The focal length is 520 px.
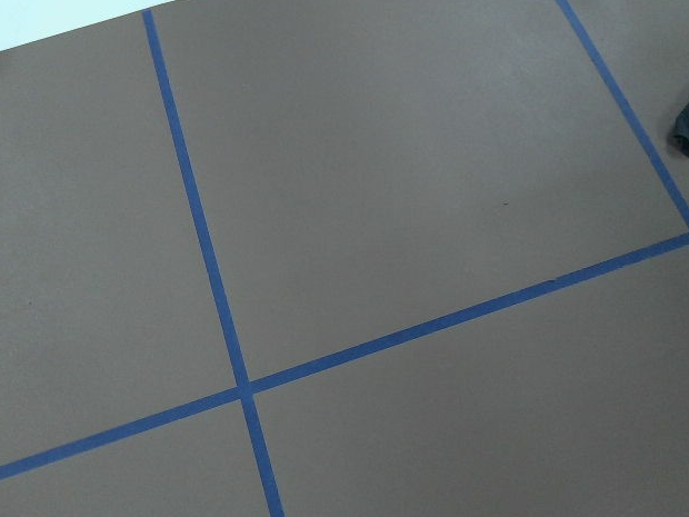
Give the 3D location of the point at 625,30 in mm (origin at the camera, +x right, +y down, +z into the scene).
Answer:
(275, -223, 504)

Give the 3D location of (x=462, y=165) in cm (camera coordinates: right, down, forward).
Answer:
(10.7, -8.4, 46.6)

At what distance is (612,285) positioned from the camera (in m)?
0.426

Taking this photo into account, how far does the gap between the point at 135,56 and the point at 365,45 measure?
22.8 centimetres

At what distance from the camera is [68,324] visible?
43.5 centimetres

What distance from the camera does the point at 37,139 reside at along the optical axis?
0.491m

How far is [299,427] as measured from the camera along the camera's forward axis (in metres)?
0.401

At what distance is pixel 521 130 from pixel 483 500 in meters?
0.317

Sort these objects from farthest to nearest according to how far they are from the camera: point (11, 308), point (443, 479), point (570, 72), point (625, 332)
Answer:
point (570, 72)
point (11, 308)
point (625, 332)
point (443, 479)

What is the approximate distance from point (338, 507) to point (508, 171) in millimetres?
313

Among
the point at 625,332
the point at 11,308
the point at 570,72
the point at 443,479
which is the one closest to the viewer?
the point at 443,479

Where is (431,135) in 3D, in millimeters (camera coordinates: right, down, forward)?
(80, -114, 476)

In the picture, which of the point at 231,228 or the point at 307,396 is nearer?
the point at 307,396

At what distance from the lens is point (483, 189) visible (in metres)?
0.457

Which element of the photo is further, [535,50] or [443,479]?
[535,50]

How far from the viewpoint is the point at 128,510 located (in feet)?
1.273

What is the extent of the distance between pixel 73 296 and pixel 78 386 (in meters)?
0.076

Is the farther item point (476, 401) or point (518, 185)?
point (518, 185)

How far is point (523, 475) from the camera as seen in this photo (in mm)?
384

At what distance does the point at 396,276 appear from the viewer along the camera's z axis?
0.436 m

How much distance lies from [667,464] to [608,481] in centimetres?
4.7

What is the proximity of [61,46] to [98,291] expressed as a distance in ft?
0.873

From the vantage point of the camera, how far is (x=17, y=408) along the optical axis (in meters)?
0.415
